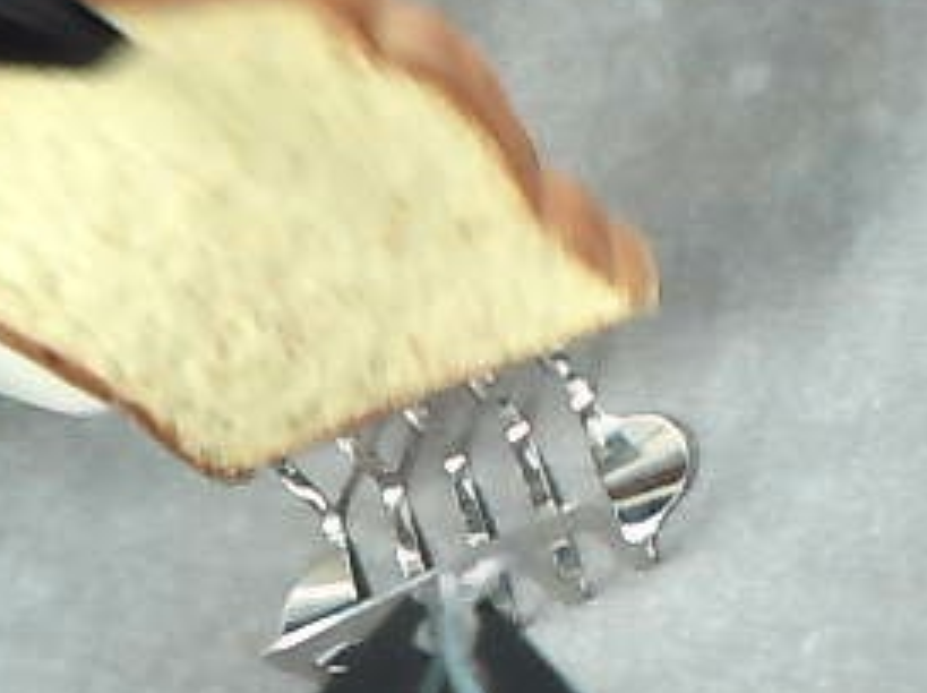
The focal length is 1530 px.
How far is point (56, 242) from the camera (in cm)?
25.2
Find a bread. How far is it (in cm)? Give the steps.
Location: (276, 222)
Edge pixels: (61, 371), (452, 29)
Size in the image = sqrt((452 - 61)^2 + (371 - 29)^2) = 519 px
Physical size: about 9.2 cm
Distance from the camera = focal length * physical size / size in the image = 1530 * 9.2 / 519 = 27.1 cm
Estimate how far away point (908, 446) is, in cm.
36.4
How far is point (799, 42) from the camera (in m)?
0.429
